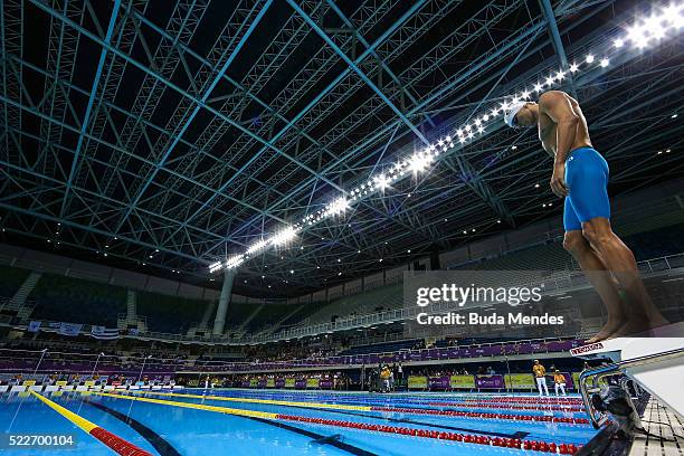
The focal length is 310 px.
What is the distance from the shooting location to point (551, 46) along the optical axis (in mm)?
11992

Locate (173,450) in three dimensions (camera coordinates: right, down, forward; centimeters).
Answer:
(-215, 286, 402)

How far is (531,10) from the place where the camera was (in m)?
10.8

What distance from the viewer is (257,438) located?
477cm

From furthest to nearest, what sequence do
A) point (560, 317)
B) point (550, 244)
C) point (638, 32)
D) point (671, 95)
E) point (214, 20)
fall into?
point (550, 244) → point (560, 317) → point (671, 95) → point (214, 20) → point (638, 32)

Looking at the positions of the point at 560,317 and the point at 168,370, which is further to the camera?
the point at 168,370

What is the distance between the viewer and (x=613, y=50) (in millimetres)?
10266

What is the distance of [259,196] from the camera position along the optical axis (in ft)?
69.1

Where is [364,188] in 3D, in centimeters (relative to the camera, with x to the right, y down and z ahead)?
(130, -225, 1781)

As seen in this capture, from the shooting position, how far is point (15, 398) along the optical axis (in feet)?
40.2

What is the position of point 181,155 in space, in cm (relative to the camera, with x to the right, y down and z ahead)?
(-918, -413, 1798)

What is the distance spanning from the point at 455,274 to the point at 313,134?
17.2 m

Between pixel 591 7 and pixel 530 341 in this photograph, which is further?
pixel 530 341

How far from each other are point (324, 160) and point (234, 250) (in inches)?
648

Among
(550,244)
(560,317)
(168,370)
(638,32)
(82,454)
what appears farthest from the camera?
(168,370)

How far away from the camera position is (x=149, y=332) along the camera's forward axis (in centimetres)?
3077

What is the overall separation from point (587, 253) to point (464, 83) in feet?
40.2

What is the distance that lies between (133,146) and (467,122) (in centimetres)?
1707

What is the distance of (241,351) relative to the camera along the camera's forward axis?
34688 millimetres

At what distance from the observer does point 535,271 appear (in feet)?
67.9

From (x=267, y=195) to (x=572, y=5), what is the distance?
17119 mm

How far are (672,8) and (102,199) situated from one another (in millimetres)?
29707
